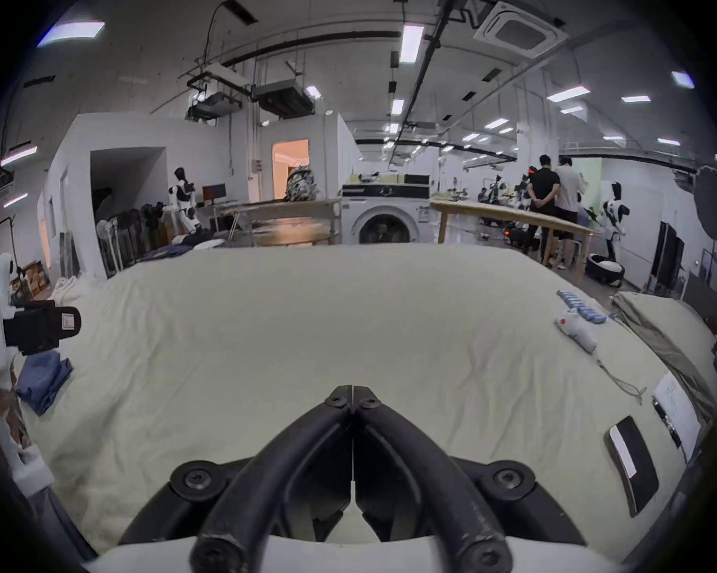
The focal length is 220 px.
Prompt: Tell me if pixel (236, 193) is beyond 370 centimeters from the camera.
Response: Yes.

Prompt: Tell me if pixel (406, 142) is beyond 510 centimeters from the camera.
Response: Yes.

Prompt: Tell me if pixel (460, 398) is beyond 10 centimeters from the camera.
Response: Yes.

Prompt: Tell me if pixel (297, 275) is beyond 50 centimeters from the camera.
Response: Yes.

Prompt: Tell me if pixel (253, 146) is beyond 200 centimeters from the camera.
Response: Yes.

